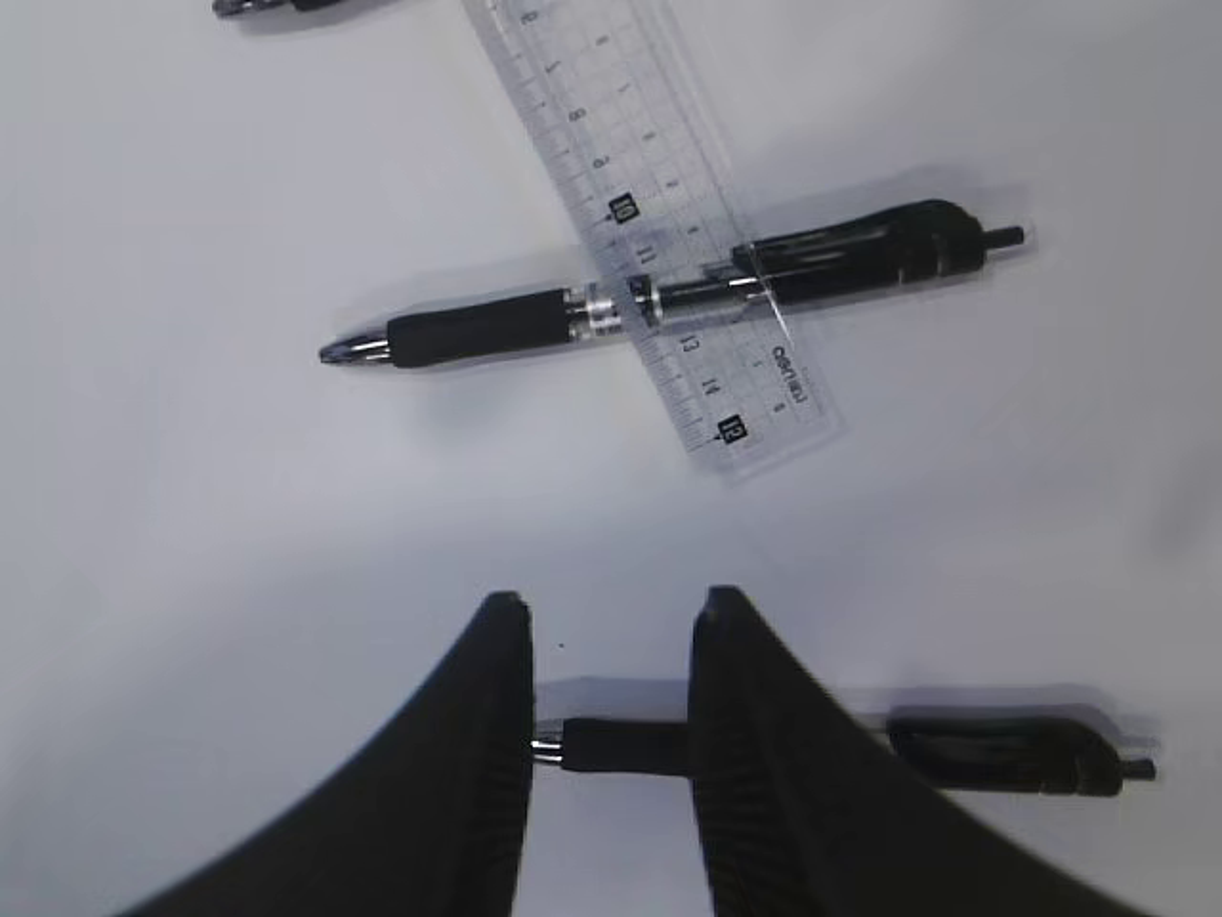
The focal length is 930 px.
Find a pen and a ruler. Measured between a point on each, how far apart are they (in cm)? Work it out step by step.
Pen: at (927, 239), depth ≈ 18.8 cm
Ruler: at (600, 86), depth ≈ 19.3 cm
Offset across the image ≈ 7.3 cm
Depth offset = 19.3 - 18.8 = 0.5 cm
Total distance = sqrt(offset across the image^2 + depth offset^2) = sqrt(7.3^2 + 0.5^2) = 7.3 cm
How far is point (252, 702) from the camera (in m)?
0.223
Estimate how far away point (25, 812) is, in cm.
23.1
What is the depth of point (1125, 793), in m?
0.216
